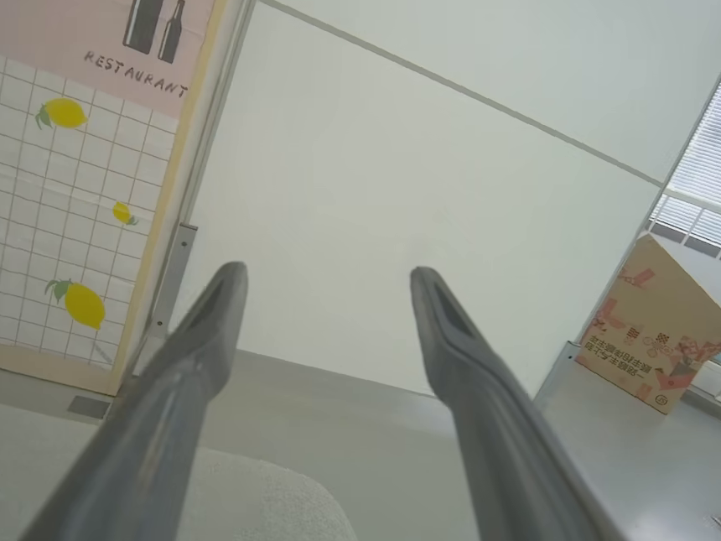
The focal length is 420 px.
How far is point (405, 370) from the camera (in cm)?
118.3
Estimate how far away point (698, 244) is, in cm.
231.3
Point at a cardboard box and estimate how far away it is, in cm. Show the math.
Location: (657, 331)
Endpoints: (601, 376), (698, 283)
Span in pixels = sqrt((698 - 601)**2 + (376 - 283)**2) = 134 px
Real span ~ 62.8 cm
Depth = focal length * real span / span in pixels = 420 * 62.8 / 134 = 196.8 cm
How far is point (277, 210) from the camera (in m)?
0.999
